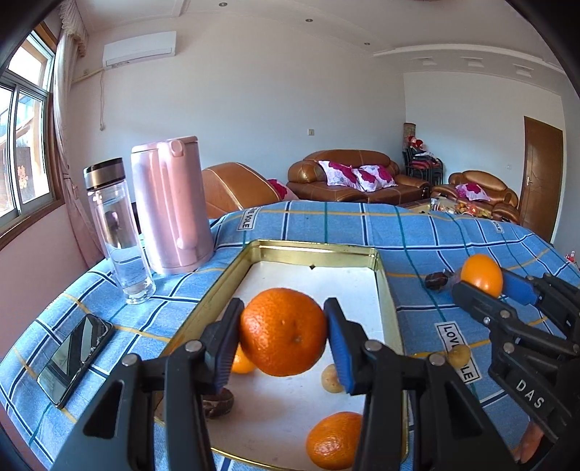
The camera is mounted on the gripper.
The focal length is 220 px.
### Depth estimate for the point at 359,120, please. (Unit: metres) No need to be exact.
2.96 meters

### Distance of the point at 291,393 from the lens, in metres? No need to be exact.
0.17 meters

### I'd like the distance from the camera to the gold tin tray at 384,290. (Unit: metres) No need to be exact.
0.24 meters

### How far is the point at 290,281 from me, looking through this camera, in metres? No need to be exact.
0.31 meters

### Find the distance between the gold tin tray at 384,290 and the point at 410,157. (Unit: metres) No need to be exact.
4.14 meters

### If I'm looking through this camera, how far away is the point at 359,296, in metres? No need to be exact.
0.28 meters

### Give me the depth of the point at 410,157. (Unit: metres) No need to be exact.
3.32 meters

